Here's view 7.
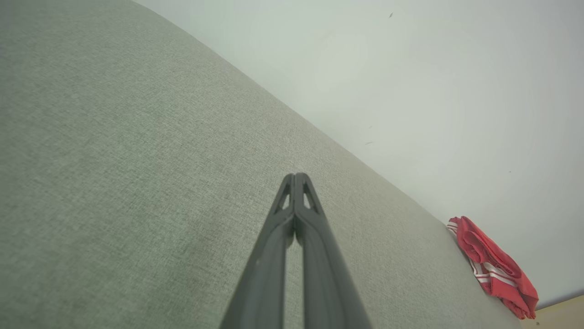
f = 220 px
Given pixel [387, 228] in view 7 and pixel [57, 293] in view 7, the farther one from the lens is pixel [387, 228] in view 7.
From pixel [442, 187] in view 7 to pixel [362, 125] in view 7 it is 13.3 inches.
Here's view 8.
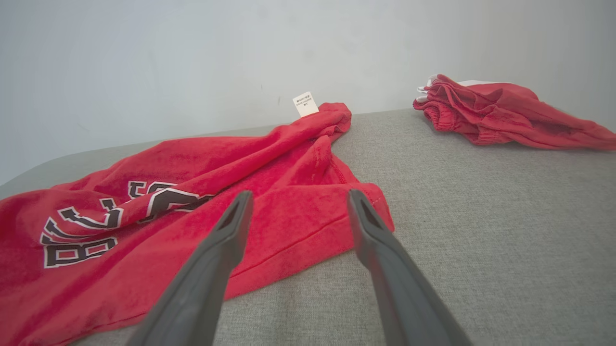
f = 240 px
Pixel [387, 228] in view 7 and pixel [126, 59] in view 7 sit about 15.1 inches from each other.
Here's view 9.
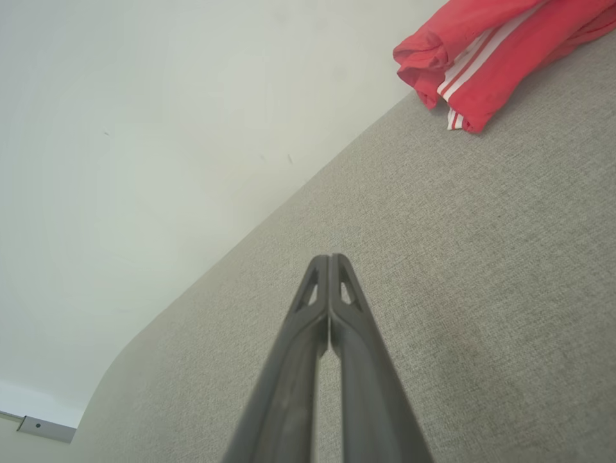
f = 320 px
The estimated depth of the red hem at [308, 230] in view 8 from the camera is 6.7 inches.
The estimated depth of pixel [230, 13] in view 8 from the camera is 18.1 inches.
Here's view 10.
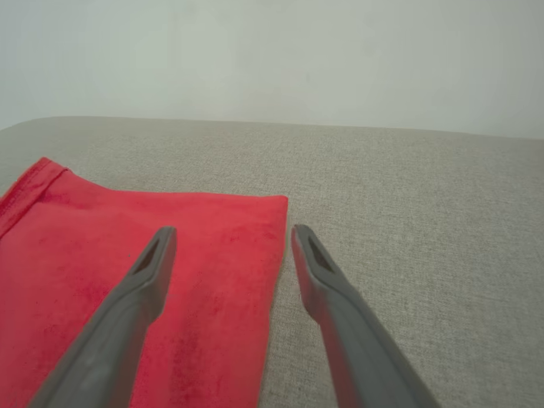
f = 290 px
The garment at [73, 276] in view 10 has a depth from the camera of 5.6 inches.
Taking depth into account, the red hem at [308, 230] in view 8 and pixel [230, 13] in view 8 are 19.9 inches apart.
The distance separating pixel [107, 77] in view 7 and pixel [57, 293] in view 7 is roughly 7.2 inches.
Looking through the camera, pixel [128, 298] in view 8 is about 6.1 inches away.
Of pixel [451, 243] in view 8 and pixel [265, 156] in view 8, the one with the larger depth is pixel [265, 156] in view 8.
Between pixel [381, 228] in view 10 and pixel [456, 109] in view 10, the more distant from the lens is pixel [456, 109] in view 10.
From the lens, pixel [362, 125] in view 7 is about 23.7 inches away.
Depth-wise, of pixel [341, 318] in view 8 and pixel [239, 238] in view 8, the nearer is pixel [239, 238] in view 8.
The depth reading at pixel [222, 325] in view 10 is 5.3 inches.
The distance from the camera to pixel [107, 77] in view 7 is 7.7 inches.
